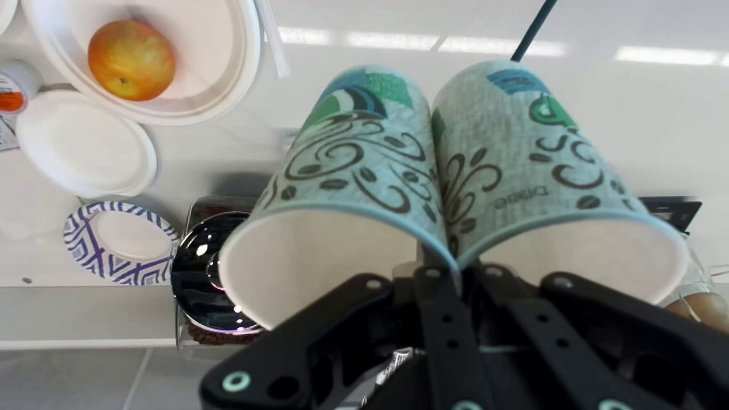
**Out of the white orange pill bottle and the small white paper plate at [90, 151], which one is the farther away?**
small white paper plate

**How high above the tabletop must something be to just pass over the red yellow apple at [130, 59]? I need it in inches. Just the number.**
2.4

